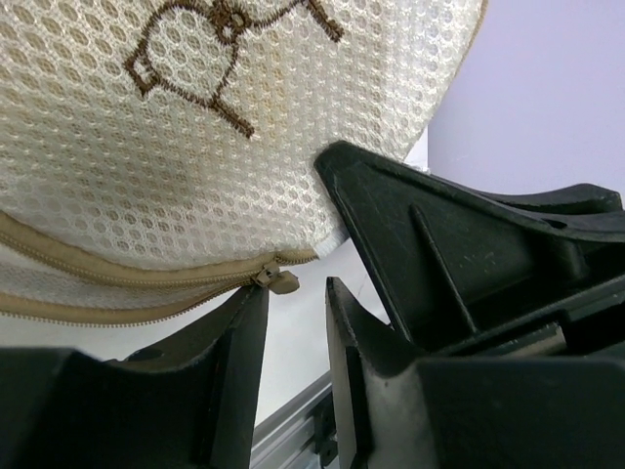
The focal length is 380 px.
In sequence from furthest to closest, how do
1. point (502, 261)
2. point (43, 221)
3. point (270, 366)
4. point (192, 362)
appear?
point (270, 366) > point (502, 261) > point (43, 221) > point (192, 362)

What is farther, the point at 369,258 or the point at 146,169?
the point at 369,258

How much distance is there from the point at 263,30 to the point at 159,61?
28mm

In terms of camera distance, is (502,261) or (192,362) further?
(502,261)

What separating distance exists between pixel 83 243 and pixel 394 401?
101mm

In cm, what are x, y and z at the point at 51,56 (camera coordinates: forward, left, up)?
(8.5, 5.9, 4.1)

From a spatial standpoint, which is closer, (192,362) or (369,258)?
(192,362)

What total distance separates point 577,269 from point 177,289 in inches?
4.97

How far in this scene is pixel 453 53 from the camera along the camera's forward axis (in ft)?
0.382

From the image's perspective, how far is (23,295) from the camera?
10.8 centimetres

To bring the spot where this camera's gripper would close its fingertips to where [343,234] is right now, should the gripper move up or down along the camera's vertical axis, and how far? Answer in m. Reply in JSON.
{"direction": "up", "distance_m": 0.018}

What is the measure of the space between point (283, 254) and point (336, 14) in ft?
0.244

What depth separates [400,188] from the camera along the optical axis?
0.123 metres

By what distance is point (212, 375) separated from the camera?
6.7 cm

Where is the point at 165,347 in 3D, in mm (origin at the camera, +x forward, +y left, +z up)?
(79, 30, -23)

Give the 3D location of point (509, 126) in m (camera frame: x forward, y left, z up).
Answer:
(0.575, -0.301, 0.168)

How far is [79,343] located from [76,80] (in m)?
0.165

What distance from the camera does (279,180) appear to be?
0.401 feet

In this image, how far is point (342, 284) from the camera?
0.128 meters

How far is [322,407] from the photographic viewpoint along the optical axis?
397 mm

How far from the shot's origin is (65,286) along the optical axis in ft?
0.365

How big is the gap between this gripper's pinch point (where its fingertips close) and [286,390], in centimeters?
24.2

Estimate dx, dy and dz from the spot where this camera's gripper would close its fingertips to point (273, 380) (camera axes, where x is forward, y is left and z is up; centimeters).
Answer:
(19.0, 2.7, -11.0)

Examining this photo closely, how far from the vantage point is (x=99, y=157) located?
0.330 ft

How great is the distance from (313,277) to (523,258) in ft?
0.860

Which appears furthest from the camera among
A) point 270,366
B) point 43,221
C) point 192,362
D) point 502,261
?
point 270,366

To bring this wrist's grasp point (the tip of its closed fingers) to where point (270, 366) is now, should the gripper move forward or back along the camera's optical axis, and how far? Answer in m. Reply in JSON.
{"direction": "forward", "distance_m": 0.185}
